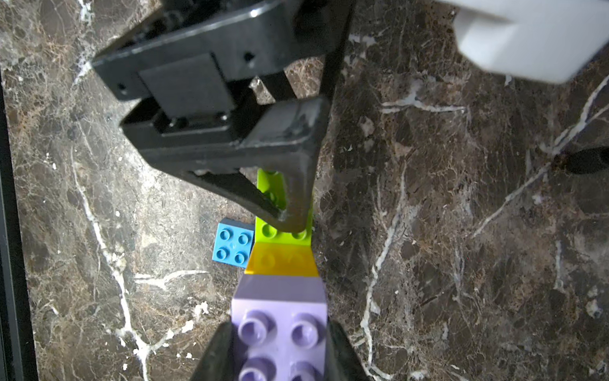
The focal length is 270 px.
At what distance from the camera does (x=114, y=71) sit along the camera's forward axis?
0.071 meters

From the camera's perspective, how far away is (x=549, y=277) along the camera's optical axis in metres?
0.273

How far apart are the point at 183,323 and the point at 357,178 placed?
8.31 inches

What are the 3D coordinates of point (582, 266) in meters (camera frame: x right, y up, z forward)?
(0.247, -0.062, 0.273)

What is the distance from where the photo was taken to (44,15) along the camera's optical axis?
209 mm

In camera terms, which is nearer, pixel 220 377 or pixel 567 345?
pixel 220 377

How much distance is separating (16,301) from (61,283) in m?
0.053

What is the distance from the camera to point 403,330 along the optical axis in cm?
27.0

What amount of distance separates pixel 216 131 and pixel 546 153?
0.974ft

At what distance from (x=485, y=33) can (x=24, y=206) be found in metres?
0.354

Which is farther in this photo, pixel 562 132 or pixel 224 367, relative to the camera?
pixel 562 132

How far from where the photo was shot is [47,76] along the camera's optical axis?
21.6cm

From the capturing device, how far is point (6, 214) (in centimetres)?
22.9

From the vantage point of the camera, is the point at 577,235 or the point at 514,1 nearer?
the point at 514,1

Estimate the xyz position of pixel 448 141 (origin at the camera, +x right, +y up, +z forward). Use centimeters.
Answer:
(12.4, 4.0, 25.0)

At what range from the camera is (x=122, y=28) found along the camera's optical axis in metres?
0.216

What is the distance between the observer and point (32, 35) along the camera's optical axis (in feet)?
0.690

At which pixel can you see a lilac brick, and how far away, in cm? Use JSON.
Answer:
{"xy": [278, 297], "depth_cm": 9.0}
